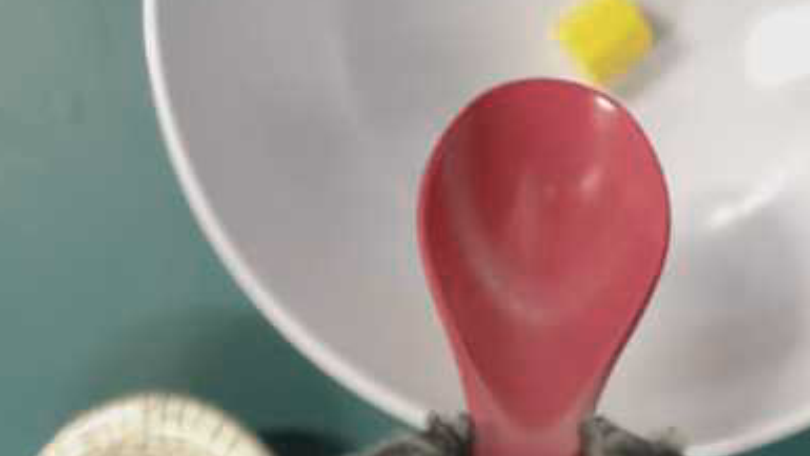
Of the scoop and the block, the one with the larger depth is the block.
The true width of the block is 1.6 centimeters.
